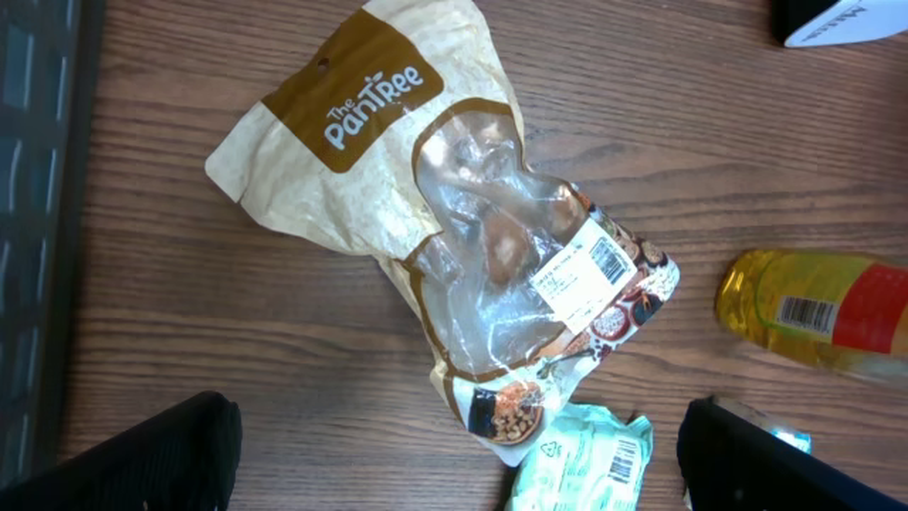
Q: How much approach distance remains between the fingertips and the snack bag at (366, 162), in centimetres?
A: 12.6 centimetres
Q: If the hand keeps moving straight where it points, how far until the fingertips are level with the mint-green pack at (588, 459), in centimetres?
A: 11.2 centimetres
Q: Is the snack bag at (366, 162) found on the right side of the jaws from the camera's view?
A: no
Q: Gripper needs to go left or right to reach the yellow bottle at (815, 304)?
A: right
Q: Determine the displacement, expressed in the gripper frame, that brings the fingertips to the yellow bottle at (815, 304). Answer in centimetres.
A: right 18.1 centimetres, then down 5.0 centimetres, then forward 12.4 centimetres
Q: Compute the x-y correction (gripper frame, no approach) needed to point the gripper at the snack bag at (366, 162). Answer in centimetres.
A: left 3.8 centimetres, then up 2.1 centimetres
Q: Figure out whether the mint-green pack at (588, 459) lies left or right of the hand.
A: right
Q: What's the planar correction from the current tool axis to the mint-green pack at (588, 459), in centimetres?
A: right 7.5 centimetres, then down 14.5 centimetres
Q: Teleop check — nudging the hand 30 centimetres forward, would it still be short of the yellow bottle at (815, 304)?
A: no
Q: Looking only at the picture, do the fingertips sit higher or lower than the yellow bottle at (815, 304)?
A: lower
